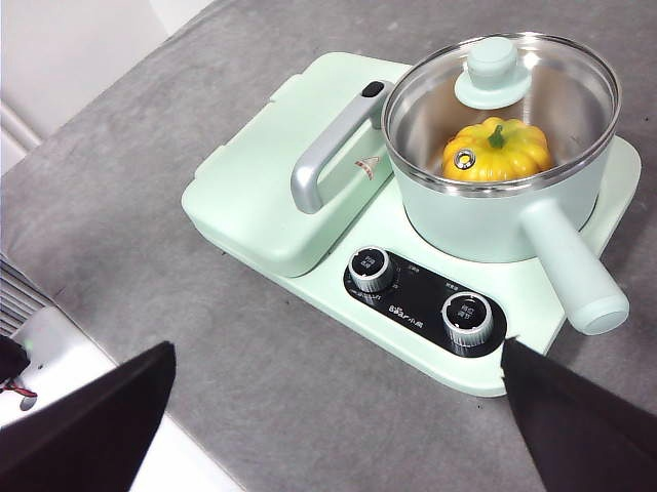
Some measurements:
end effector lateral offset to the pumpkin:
right 12.1 centimeters
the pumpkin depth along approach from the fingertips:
24.6 centimeters
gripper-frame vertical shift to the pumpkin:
up 1.2 centimeters
